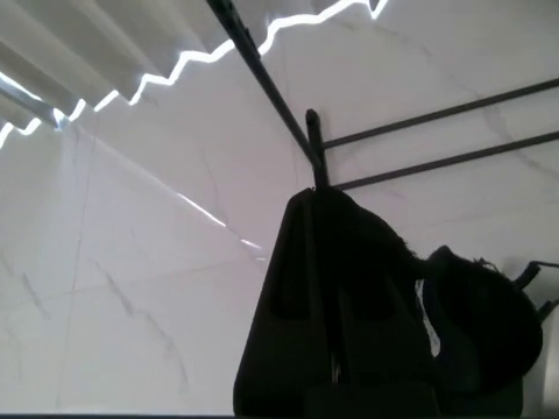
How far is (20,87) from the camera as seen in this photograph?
1449mm

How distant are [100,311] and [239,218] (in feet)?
1.72

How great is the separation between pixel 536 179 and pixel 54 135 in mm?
1675

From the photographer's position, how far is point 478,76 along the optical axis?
1.00 m

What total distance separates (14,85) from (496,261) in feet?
5.61

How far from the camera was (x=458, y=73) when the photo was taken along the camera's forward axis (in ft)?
3.36

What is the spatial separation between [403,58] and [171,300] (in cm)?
97.7

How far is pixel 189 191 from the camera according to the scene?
3.961 ft

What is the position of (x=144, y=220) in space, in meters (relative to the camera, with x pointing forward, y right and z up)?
(1.230, -0.436, -0.037)

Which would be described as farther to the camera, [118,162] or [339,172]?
[118,162]

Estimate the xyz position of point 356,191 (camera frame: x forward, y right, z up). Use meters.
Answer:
(1.008, 0.206, 0.047)

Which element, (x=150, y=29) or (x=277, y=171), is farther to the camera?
(x=150, y=29)

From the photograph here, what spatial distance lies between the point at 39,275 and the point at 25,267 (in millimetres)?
86

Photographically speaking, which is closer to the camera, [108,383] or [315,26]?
[108,383]

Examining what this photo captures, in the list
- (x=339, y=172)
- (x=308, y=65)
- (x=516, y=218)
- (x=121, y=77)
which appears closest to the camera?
(x=516, y=218)

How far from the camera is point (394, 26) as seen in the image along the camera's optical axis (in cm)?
115.1

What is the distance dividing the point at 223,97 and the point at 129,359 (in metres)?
0.87

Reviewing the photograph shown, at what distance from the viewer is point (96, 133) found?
146.0 cm

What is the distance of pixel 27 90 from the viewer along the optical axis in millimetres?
1447

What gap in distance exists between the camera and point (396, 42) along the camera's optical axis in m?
1.13

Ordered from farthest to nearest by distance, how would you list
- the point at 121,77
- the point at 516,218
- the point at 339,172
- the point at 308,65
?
the point at 121,77
the point at 308,65
the point at 339,172
the point at 516,218

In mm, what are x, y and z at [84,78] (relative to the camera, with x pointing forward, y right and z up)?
(1423, -735, 493)

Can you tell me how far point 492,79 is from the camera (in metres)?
0.98
